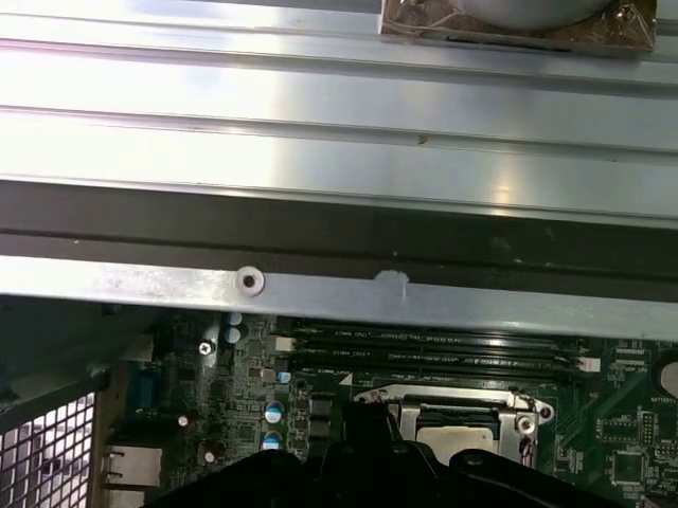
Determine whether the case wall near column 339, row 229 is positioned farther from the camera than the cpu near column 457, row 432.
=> no
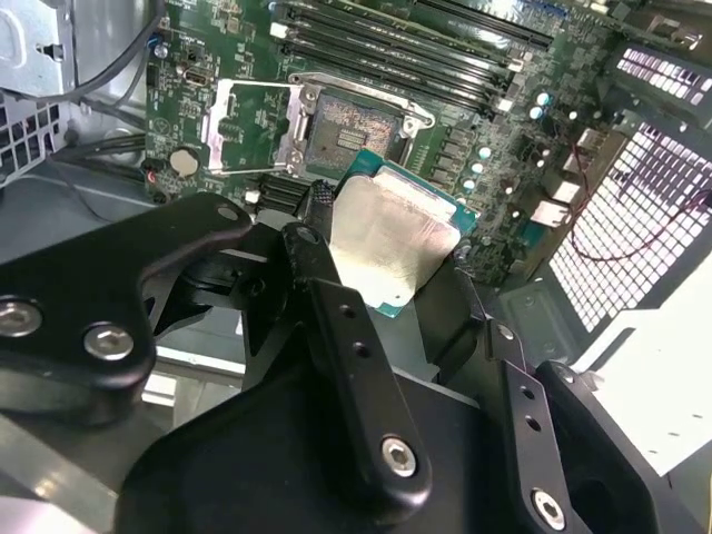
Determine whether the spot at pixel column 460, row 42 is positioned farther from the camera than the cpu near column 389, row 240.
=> yes
